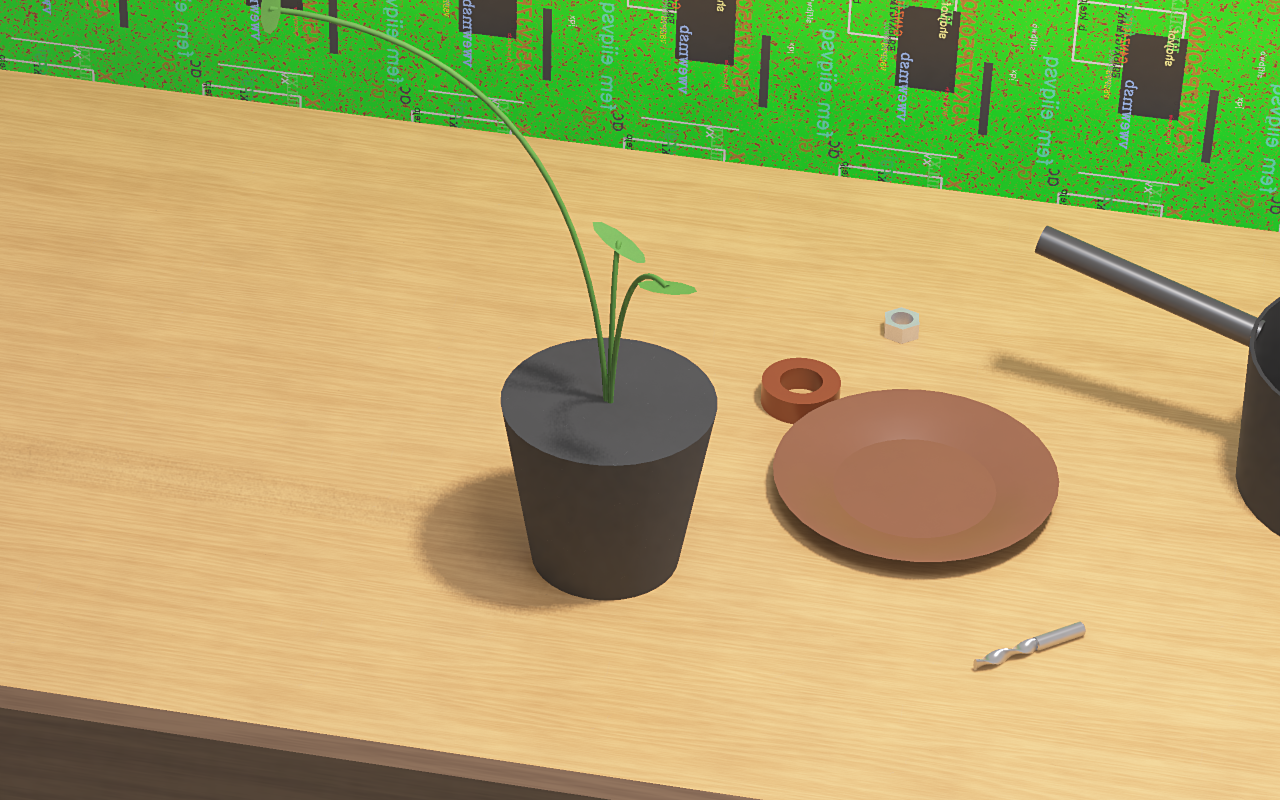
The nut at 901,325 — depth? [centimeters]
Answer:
302
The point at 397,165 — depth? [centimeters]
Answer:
320
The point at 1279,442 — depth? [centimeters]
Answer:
280
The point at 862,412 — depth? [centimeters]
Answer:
292
